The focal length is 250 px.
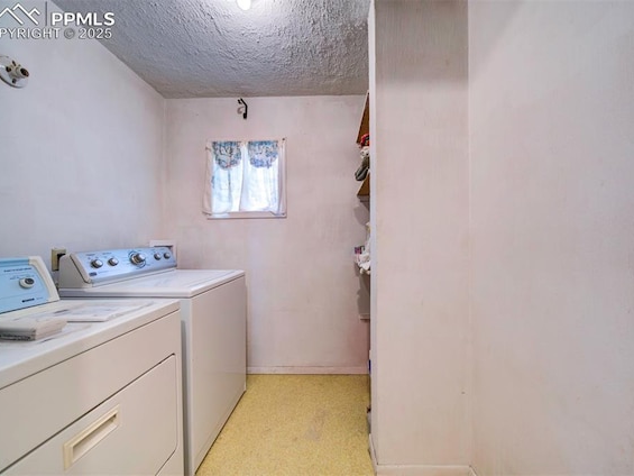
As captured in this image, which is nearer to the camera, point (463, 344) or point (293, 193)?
point (463, 344)

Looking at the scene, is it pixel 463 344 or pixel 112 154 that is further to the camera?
pixel 112 154

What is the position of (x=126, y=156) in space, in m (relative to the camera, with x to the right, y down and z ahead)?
(-1.37, -0.59, 1.94)

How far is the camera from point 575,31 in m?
0.60

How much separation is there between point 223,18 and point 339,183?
130 centimetres

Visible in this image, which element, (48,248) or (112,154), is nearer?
(48,248)

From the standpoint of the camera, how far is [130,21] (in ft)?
5.06

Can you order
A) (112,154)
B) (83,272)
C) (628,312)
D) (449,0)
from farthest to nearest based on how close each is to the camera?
(112,154)
(83,272)
(449,0)
(628,312)

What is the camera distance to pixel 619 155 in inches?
19.8

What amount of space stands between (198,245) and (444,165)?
2071 mm

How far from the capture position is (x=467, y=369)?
44.1 inches

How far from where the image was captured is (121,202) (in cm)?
191

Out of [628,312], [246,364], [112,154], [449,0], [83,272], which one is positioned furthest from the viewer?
[246,364]

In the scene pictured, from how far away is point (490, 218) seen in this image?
0.97m

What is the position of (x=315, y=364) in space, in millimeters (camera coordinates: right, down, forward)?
(4, 1100, 2210)

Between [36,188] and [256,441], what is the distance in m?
1.77

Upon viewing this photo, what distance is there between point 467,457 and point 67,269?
2.14 m

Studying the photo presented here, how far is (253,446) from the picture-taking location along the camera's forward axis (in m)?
1.44

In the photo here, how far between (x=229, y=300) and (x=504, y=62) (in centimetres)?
182

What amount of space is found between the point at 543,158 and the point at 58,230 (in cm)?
222

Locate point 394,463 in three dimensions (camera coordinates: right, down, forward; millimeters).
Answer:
(366, 1046, 1153)

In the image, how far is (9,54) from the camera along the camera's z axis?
1262 mm

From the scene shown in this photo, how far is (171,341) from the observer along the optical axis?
3.66 ft
